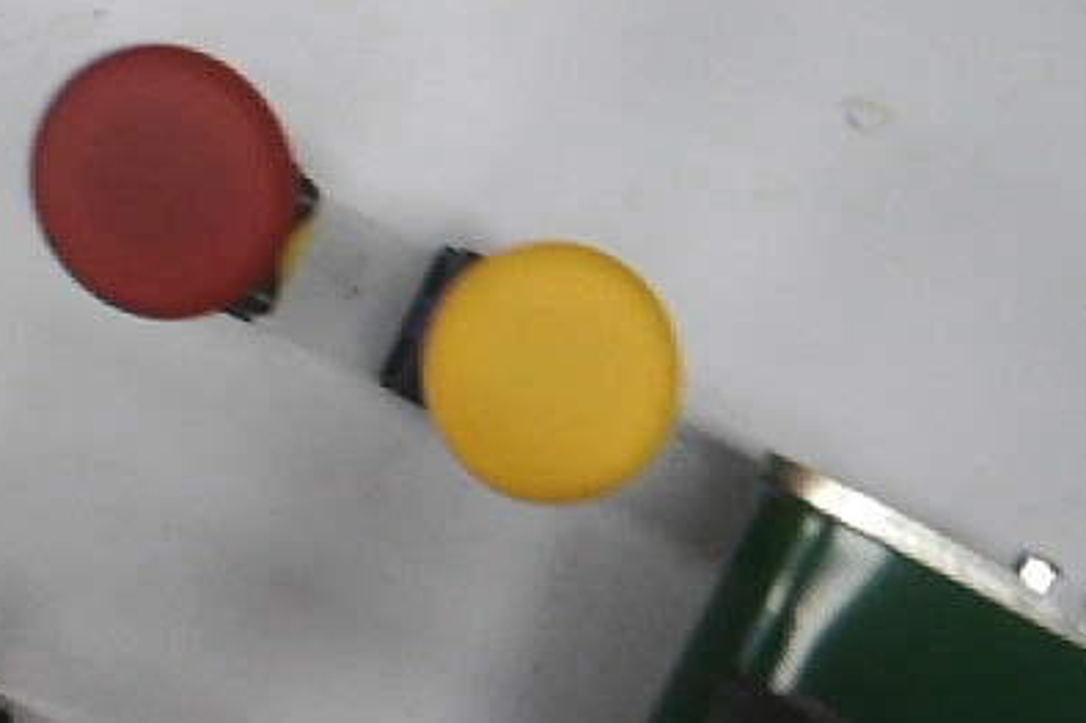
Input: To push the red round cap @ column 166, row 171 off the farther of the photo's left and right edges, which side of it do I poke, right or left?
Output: left
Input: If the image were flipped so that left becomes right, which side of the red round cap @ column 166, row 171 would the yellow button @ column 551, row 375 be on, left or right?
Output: left
